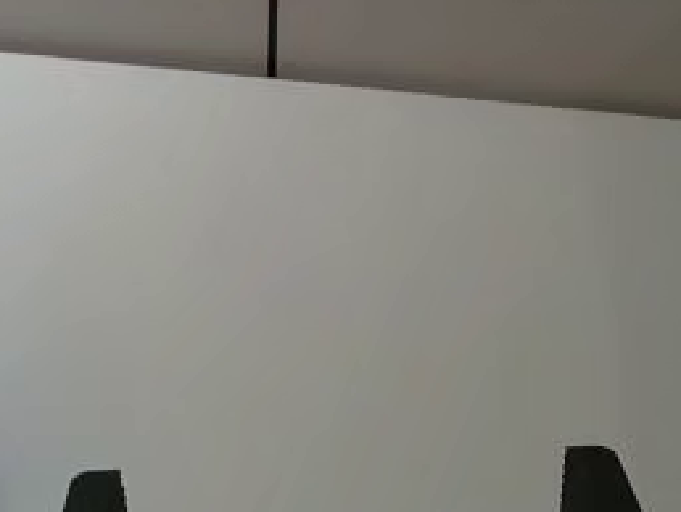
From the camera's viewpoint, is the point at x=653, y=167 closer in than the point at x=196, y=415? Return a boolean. false
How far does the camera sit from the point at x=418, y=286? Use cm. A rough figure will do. 42 centimeters
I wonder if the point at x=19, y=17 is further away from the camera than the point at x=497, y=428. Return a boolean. true
